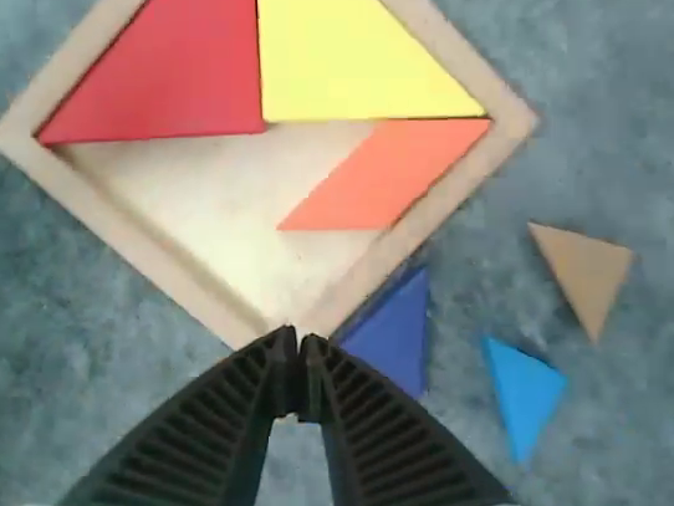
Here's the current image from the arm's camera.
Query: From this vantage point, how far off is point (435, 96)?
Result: 171mm
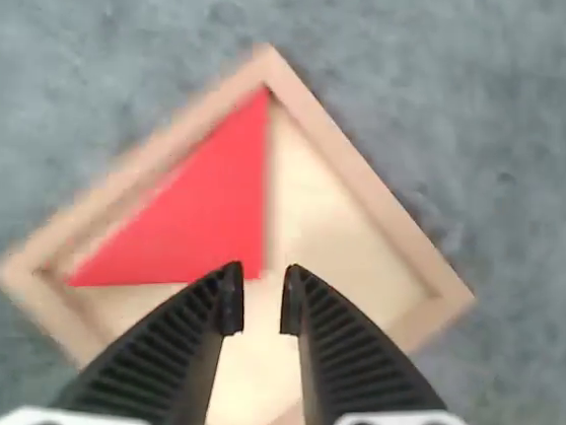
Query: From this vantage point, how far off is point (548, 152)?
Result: 177mm
